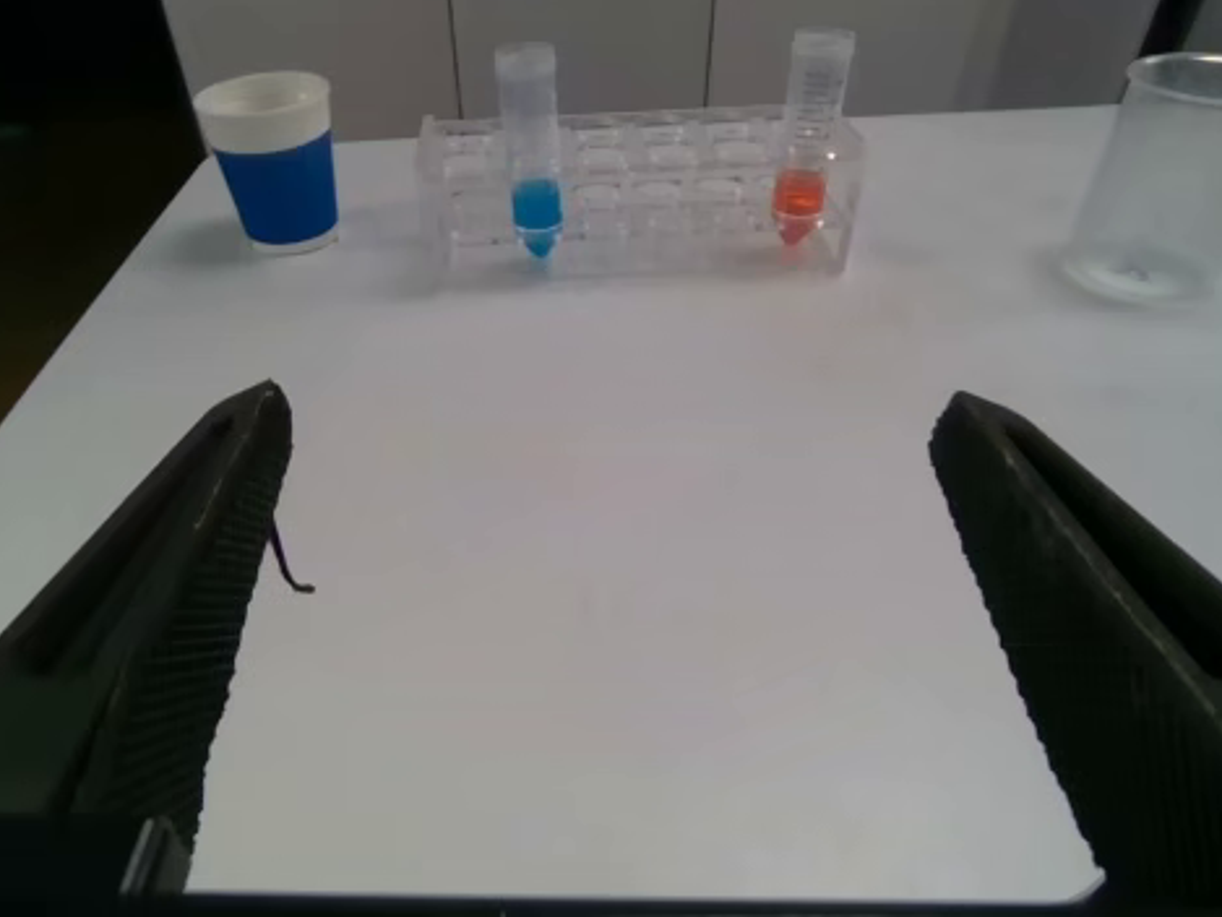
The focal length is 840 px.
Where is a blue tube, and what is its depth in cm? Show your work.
Location: (532, 160)
Opposite edges: (523, 43), (538, 261)
Span in the image = sqrt((538 - 523)^2 + (261 - 43)^2) = 219 px
True span ≈ 11.3 cm
Depth = focal length * true span / span in the image = 840 * 11.3 / 219 = 43.3 cm
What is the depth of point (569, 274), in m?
0.487
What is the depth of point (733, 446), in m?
0.371
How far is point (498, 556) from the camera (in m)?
0.329
